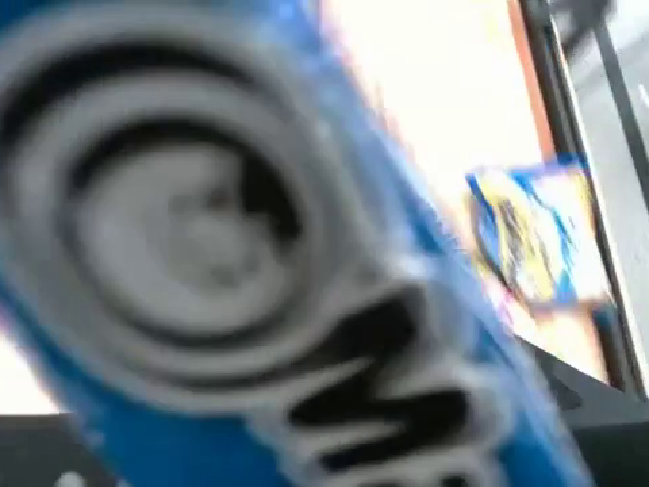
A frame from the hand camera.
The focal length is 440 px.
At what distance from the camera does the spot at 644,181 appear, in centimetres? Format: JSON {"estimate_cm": 150.4}
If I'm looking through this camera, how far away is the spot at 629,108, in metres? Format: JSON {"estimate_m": 1.617}
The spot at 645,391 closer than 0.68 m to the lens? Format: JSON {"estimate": true}
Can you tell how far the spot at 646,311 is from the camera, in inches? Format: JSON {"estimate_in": 52.5}
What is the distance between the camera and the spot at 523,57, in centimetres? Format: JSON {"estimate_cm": 45.5}
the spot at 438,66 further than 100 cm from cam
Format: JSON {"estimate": false}
